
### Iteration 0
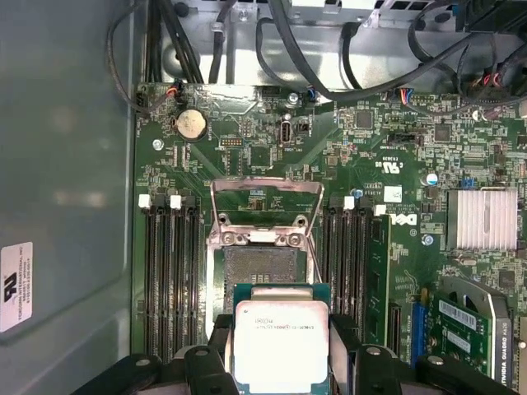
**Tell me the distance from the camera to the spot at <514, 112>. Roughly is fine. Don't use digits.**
twenty-four centimetres

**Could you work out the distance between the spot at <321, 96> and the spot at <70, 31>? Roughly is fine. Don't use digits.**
sixteen centimetres


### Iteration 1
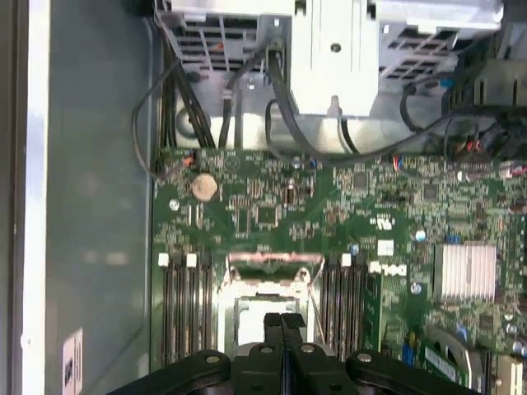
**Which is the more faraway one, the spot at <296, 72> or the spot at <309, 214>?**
the spot at <309, 214>

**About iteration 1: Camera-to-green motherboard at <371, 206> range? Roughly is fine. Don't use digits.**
twenty-seven centimetres

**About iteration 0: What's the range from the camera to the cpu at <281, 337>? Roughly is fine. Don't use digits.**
fifteen centimetres


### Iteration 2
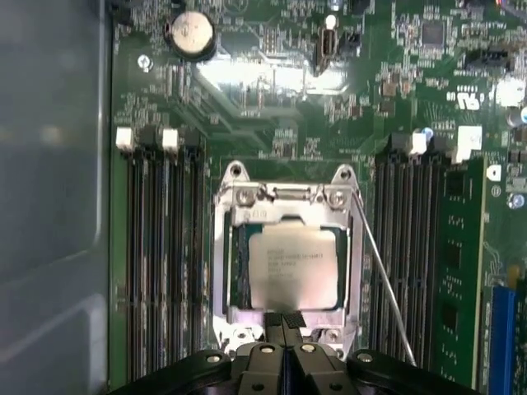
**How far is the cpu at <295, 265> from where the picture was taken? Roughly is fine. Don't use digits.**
sixteen centimetres

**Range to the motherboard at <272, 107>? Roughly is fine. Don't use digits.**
seventeen centimetres

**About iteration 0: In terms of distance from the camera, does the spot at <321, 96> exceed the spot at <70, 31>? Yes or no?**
yes

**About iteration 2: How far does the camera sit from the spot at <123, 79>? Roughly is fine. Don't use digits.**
sixteen centimetres

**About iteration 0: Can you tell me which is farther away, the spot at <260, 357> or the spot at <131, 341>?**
the spot at <131, 341>

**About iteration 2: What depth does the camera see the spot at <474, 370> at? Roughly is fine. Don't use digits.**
fourteen centimetres

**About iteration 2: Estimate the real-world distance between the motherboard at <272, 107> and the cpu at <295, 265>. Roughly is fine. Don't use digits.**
eight centimetres

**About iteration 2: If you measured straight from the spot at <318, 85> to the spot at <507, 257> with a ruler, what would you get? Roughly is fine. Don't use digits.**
fourteen centimetres

